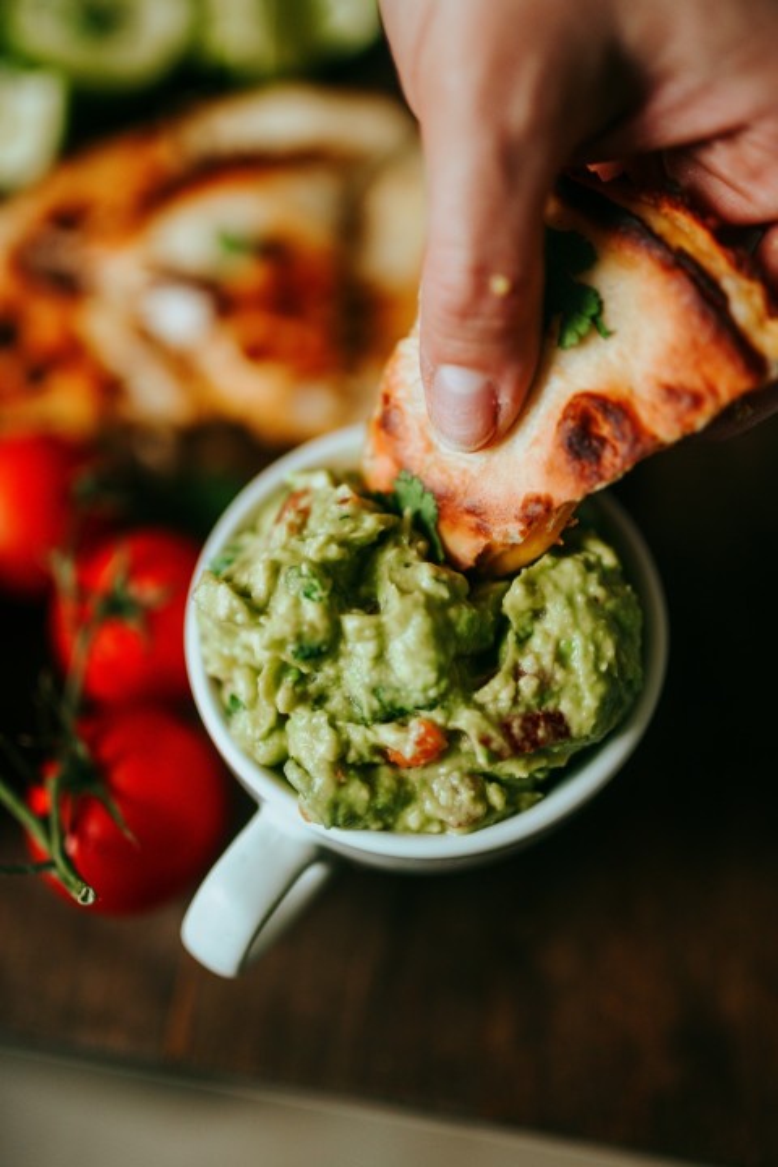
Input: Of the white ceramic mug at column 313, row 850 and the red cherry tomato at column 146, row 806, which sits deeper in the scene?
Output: The red cherry tomato is the farther one.
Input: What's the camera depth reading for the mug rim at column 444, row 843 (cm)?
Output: Roughly 32.0 cm from the viewpoint.
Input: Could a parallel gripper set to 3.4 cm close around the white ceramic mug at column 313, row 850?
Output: nope
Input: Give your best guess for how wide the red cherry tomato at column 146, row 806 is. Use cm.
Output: About 4.5 cm.
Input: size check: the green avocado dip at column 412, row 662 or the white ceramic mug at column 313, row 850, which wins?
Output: The white ceramic mug, I'd say.
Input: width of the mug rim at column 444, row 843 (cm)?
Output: Something like 8.5 cm.
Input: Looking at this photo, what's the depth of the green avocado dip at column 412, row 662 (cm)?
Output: 30.7 cm from the camera.
